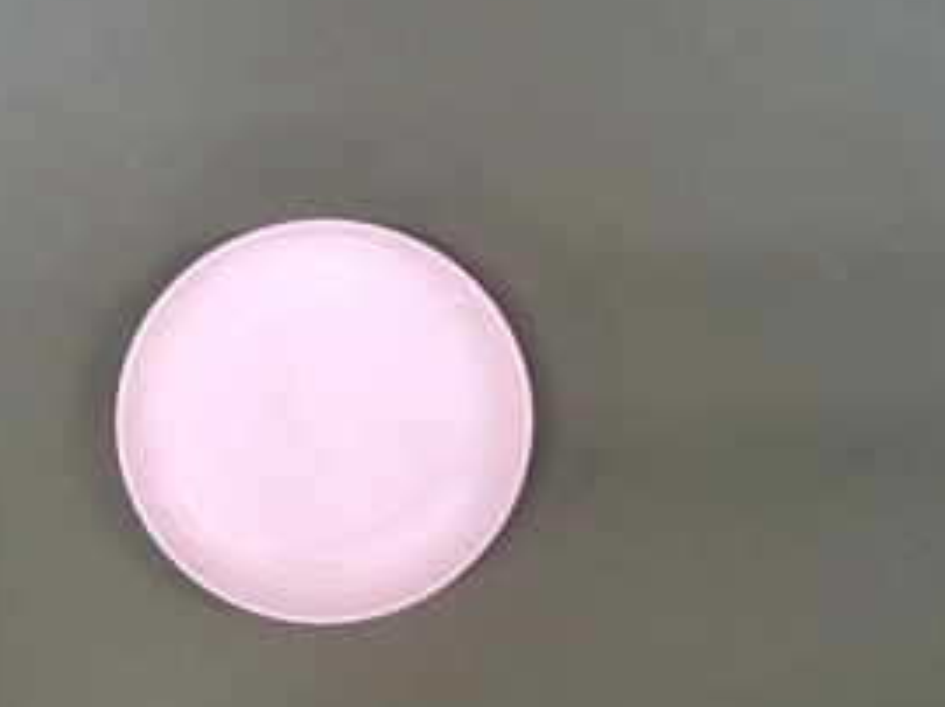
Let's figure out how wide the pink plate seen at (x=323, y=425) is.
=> Around 20.2 cm.
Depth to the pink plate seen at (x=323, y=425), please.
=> Around 67.1 cm.
